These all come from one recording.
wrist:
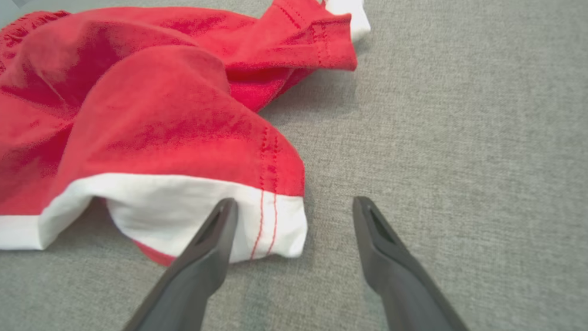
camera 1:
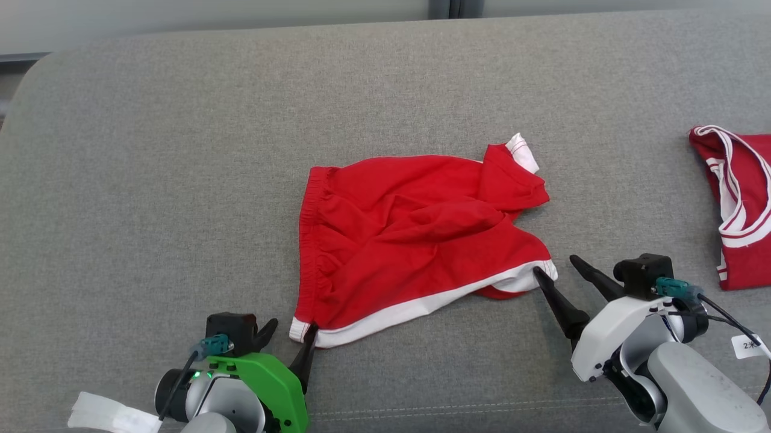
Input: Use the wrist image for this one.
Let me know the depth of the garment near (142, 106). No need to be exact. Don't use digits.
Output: Ten centimetres
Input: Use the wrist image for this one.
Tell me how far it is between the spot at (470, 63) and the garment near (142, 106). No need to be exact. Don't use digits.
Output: Sixteen centimetres
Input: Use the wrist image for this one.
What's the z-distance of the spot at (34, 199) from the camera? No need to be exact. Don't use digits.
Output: Fifteen centimetres
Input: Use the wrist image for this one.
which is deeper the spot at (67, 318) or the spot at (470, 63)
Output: The spot at (470, 63)
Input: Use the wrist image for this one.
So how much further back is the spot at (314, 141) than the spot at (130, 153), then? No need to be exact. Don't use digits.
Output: Five centimetres
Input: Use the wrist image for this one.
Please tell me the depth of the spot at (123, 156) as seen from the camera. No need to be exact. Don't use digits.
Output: Ten centimetres
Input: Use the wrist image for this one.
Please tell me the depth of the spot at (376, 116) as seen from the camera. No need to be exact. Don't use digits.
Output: Fifteen centimetres
